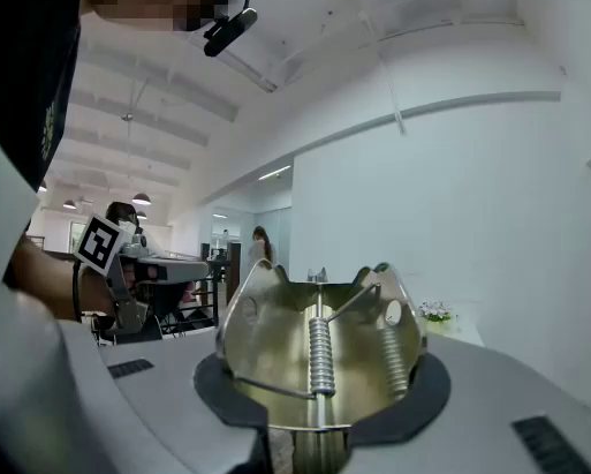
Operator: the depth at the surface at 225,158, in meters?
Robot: about 2.858 meters
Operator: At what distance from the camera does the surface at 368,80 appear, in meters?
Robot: about 1.099 meters
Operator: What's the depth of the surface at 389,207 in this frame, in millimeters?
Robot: about 1002 millimeters
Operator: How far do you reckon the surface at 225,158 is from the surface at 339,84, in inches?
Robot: about 89.1 inches
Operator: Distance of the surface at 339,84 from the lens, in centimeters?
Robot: about 131.2 centimeters
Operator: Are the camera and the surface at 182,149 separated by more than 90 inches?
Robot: yes
